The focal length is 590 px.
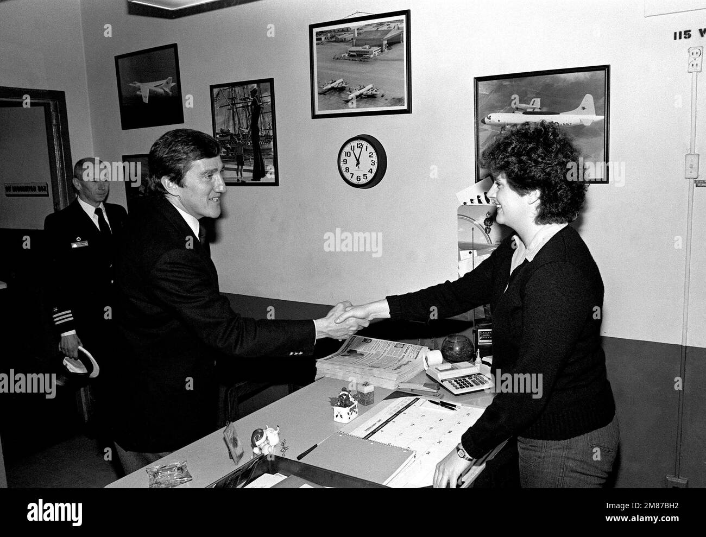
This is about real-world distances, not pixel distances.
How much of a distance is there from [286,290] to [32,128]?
2.55 metres

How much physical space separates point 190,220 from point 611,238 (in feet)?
6.31

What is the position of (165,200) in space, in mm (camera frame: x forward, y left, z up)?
(2178, 695, 254)

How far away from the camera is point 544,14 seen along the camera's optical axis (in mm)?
2758

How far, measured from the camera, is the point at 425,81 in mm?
3105

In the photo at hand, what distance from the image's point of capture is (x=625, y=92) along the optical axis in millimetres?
2656

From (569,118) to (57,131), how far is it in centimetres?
371

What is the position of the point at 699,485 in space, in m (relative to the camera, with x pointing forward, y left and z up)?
(2.71, -1.60, -1.00)

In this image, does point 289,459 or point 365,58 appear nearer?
point 289,459

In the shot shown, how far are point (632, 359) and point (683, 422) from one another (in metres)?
0.35

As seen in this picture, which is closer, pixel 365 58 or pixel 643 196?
pixel 643 196

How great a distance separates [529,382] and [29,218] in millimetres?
4538

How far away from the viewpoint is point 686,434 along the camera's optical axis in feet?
9.00

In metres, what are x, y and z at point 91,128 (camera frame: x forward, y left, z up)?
(4.65, 2.07, 1.11)

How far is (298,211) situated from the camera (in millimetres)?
3670

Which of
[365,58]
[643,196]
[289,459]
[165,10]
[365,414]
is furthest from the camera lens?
[165,10]

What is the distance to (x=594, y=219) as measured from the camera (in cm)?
281

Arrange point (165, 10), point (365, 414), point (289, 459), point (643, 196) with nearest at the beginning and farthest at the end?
point (289, 459) → point (365, 414) → point (643, 196) → point (165, 10)

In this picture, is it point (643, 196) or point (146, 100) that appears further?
point (146, 100)

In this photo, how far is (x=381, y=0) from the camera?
3.16 m

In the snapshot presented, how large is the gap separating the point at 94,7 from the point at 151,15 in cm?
63

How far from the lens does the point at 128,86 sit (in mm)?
4320

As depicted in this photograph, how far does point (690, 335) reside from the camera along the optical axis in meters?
2.67
